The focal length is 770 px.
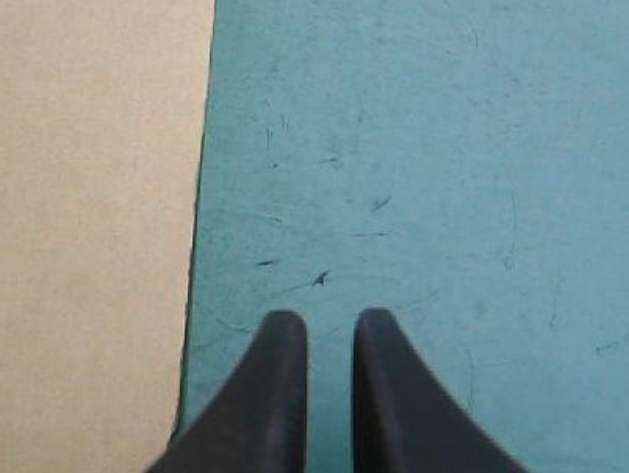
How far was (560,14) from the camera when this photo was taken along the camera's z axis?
0.278 meters

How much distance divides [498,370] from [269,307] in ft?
0.241

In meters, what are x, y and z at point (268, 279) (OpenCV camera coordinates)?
(-0.015, 0.014, 0.252)

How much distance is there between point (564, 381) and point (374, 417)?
0.169m

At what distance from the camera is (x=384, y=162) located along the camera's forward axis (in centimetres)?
26.3

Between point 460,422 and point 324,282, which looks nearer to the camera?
point 460,422

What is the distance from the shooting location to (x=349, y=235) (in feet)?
0.839

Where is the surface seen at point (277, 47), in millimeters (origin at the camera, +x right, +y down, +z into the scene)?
(-13, -68, 274)

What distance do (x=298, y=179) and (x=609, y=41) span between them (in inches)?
4.87

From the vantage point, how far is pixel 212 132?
0.870 ft

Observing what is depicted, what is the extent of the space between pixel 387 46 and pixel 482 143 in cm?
4.9

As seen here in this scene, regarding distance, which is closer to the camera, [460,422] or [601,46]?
[460,422]

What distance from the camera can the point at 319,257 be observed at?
10.00 inches

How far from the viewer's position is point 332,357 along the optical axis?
0.806 feet

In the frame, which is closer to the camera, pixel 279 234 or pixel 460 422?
pixel 460 422

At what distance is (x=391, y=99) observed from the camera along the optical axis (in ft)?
0.883

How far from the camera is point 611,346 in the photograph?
0.246 m

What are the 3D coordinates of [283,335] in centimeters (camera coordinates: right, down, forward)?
(-0.4, 1.4, 10.9)

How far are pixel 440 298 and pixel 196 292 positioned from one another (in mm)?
78

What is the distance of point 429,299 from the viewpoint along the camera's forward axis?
0.250 m

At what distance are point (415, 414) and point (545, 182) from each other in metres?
0.188
